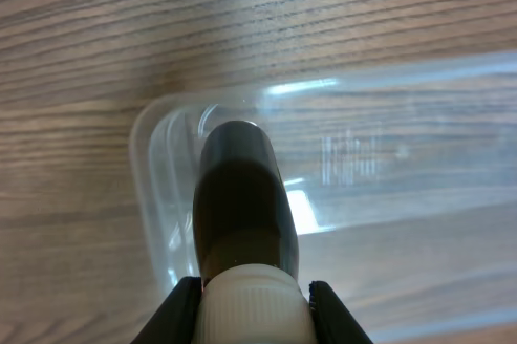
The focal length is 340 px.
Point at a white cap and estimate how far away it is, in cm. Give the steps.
Pixel: (253, 309)
Edge pixels: (199, 312), (309, 310)
Span in the image = sqrt((309 - 199)^2 + (312 - 310)^2) = 110 px
Actual span ≈ 2.5 cm
Distance = focal length * actual span / span in the image = 340 * 2.5 / 110 = 7.7 cm
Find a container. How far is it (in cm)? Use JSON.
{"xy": [432, 149], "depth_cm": 24.8}
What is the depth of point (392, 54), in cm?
22.1
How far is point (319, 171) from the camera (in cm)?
24.5
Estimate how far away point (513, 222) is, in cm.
27.9
